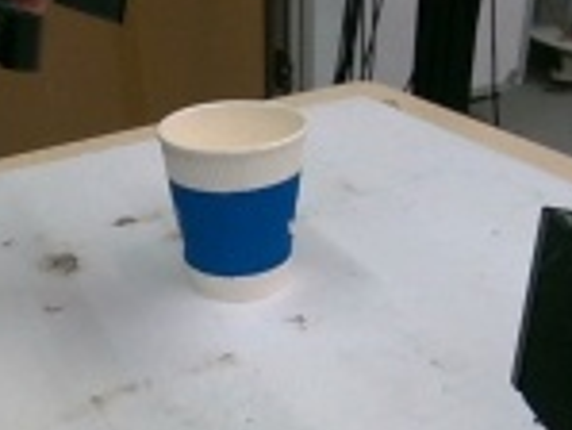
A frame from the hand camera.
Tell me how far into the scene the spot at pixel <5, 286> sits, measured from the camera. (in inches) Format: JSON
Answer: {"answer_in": 18.8}
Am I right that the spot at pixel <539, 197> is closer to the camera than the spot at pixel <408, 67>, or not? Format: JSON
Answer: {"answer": true}
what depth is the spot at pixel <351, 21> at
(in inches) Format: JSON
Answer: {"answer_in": 58.7}
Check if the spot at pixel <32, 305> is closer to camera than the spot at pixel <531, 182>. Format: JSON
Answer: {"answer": true}
